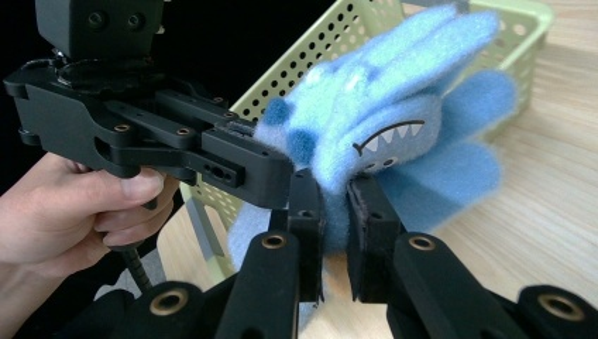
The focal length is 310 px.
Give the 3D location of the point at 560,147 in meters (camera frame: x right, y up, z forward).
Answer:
(0.197, 0.016, 0.228)

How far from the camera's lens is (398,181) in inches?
4.64

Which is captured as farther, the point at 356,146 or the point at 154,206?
the point at 154,206

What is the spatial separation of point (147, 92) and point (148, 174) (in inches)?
1.92

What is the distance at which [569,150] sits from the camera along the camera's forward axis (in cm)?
22.4

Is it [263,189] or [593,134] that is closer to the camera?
[263,189]

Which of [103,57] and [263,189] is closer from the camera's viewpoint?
[263,189]

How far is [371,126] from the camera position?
89 mm

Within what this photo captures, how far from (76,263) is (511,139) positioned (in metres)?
0.322

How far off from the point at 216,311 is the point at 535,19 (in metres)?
0.254

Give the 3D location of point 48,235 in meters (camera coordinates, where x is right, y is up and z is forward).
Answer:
(-0.123, -0.033, 0.150)

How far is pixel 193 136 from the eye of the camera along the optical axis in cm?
12.6

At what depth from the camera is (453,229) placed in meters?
0.240

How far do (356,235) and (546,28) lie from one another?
0.678 ft

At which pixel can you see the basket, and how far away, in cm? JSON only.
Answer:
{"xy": [339, 43], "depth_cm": 36.1}

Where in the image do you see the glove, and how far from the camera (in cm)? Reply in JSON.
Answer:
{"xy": [395, 119], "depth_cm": 8.9}

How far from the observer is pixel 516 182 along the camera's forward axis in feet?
0.761

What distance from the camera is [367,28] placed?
0.369 meters

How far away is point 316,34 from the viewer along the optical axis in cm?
34.2
